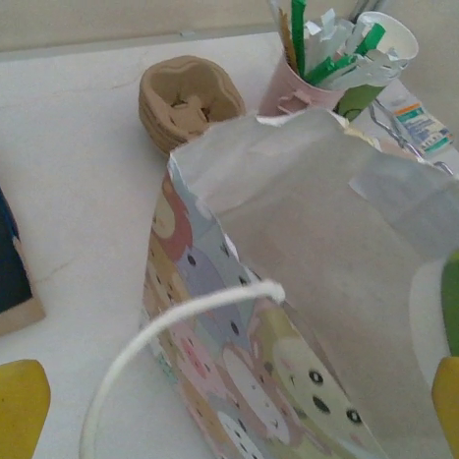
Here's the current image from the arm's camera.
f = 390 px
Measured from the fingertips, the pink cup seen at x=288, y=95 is 427 millimetres away.
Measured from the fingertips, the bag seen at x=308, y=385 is 53 millimetres away.
